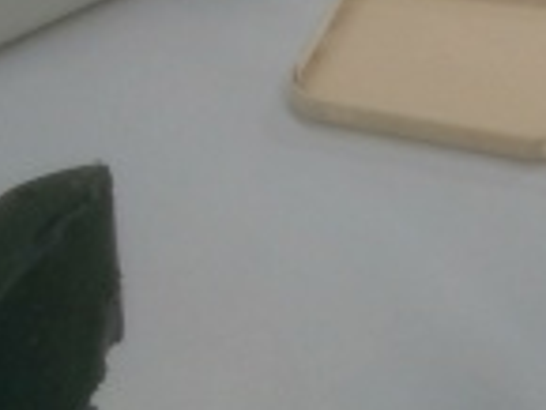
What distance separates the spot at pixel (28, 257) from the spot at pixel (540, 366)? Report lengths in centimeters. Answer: 16.7 cm
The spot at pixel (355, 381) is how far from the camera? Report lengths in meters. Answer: 0.218 m
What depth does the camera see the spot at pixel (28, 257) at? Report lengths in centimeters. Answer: 7.7 cm
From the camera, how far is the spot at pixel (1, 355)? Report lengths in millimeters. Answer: 72 mm
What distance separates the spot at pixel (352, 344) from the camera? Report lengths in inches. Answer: 8.9 in
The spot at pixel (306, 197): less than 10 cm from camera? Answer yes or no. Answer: no
